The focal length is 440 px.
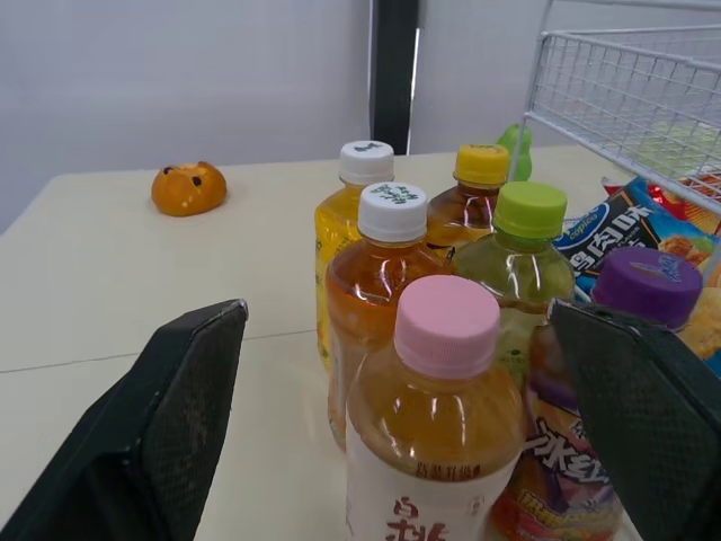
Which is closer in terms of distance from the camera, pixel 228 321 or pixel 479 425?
pixel 228 321

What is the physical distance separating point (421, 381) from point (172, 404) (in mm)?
83

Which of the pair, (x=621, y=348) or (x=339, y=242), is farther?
(x=339, y=242)

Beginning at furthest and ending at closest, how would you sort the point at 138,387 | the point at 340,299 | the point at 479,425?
the point at 340,299
the point at 479,425
the point at 138,387

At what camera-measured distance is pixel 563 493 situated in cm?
17.6

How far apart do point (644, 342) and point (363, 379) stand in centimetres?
9.7

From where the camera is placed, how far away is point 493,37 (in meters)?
0.793

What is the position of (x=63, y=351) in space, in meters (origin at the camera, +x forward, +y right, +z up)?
(0.326, -0.222, -0.060)

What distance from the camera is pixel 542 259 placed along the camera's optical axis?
0.197 metres

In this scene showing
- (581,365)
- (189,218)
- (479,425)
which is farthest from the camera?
(189,218)

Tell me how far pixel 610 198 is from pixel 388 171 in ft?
0.668

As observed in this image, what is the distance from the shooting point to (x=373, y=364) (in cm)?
15.4

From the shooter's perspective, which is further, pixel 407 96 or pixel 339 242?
pixel 407 96

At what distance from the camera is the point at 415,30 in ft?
2.455

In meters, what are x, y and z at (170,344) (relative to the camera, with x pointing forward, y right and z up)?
(0.073, -0.031, -0.012)

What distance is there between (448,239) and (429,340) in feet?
0.471

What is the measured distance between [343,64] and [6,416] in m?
0.702

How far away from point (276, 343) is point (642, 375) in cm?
29.0

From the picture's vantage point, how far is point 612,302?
15.1 centimetres

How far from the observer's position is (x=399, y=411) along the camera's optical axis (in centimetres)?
13.7

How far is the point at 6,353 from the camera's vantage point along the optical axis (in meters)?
0.323

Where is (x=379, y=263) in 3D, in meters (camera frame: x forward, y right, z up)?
(0.194, 0.008, 0.003)

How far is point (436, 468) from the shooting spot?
131mm
